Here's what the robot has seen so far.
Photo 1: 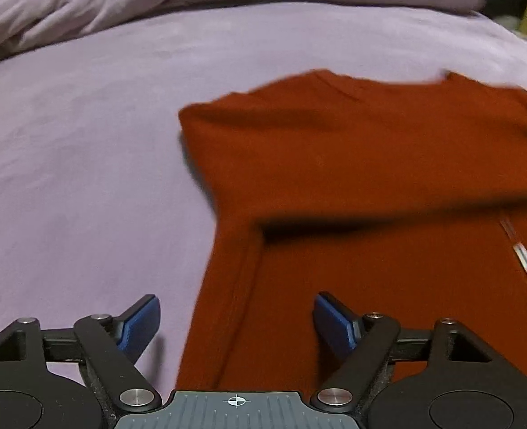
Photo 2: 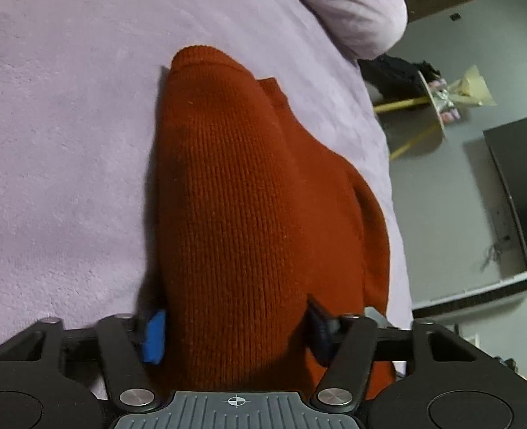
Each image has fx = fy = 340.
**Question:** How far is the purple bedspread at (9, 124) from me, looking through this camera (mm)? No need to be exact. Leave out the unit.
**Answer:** 97

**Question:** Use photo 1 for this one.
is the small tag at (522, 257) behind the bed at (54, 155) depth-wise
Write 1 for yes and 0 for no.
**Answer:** 0

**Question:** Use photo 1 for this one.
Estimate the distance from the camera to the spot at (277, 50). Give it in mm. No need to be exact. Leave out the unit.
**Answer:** 437

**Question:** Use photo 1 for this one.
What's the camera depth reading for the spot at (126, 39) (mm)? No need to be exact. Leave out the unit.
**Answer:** 543

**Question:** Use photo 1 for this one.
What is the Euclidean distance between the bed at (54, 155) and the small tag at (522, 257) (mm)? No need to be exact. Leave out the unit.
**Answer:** 429

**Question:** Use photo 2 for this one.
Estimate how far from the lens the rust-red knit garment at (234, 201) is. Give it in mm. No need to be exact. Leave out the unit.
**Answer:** 131

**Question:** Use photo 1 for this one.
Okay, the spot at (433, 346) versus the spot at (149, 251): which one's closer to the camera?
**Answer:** spot at (433, 346)

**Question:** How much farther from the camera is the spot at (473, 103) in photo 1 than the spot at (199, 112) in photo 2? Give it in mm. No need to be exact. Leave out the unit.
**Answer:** 163

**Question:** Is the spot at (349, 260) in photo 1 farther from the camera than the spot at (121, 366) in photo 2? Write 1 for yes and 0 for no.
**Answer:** 1

